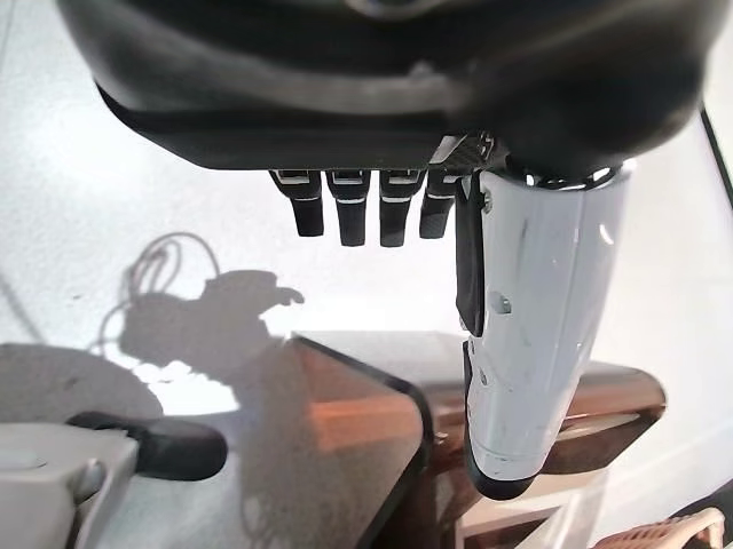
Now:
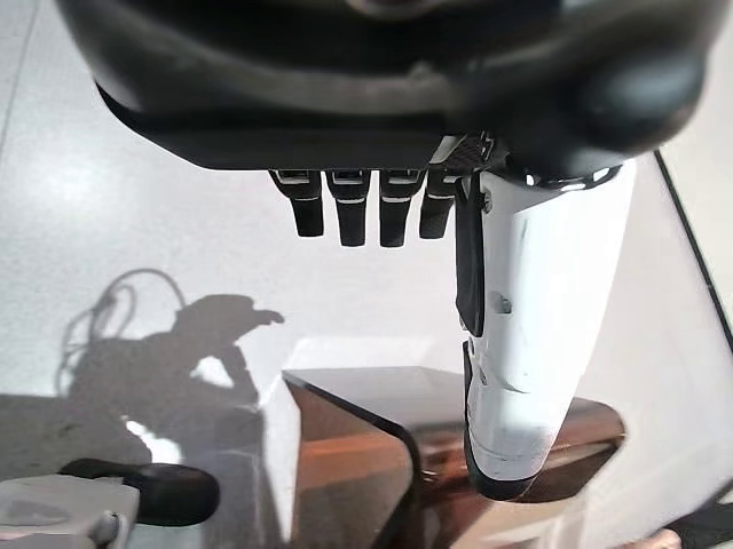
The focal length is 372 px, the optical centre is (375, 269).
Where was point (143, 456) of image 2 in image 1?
[153, 411]
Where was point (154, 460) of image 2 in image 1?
[163, 415]
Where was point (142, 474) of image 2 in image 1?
[148, 428]
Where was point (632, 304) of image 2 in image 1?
[669, 273]
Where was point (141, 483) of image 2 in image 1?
[144, 436]
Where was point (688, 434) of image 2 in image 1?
[722, 409]
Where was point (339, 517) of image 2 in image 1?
[350, 478]
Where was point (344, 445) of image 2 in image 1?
[355, 407]
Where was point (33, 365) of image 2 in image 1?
[36, 317]
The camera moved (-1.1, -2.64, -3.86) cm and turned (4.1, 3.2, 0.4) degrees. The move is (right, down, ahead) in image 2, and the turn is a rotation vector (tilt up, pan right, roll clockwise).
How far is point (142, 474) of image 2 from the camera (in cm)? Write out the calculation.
In image 1: (148, 428)
Lens distortion: small
Corrected for the turn = (148, 428) rotated by (-4.1, -3.2, -0.4) degrees = (111, 469)
Disparity in x = 111 - 142 = -31 px
Pixels from centre = 111 - 375 = -264 px
Depth = (focal length · move right - pixels from centre · move ahead) / disparity = (372 · (-1.1) - (-264) · (-3.86)) / (-31) = (-409.2 - 1019.04) / (-31) = -1428.24 / (-31) = 46.1 cm
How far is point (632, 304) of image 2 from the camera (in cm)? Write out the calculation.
In image 1: (669, 273)
Lens distortion: small
Corrected for the turn = (669, 273) rotated by (-4.1, -3.2, -0.4) degrees = (638, 297)
Disparity in y = 297 - 304 = -7 px, too small to triangulate
Depth by eye ≈ 117.8 cm
